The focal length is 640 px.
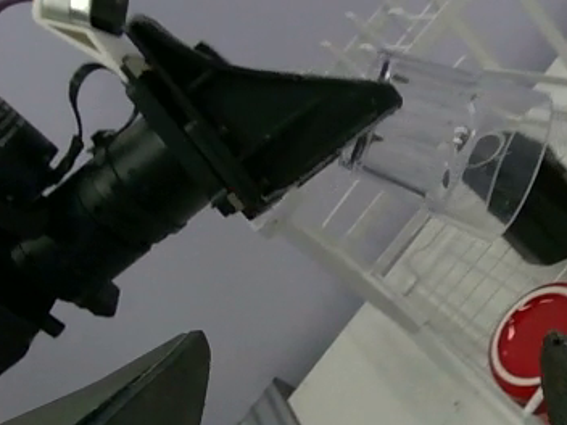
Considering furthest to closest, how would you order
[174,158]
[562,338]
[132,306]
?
[132,306]
[174,158]
[562,338]

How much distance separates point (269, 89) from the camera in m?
0.298

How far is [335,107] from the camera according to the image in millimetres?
295

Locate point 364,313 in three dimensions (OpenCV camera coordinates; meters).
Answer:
(0.104, 0.128, 0.794)

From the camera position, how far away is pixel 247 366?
2.719ft

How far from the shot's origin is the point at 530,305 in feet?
1.283

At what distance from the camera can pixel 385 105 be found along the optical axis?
0.293m

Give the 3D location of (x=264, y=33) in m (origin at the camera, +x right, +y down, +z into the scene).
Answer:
(-0.018, -0.201, 0.736)

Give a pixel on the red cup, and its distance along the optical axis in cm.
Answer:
(529,334), 37.8 cm

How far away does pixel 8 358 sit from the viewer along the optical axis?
37.5 centimetres

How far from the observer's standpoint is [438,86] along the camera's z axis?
0.998ft

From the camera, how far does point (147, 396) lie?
0.113 meters

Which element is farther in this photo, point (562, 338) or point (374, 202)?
point (374, 202)

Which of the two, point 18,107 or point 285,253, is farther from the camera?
point 285,253

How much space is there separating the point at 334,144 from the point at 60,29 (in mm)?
140

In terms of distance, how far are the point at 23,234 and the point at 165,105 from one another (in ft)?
0.332

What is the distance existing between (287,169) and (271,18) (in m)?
0.477

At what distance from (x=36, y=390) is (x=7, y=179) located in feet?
1.705
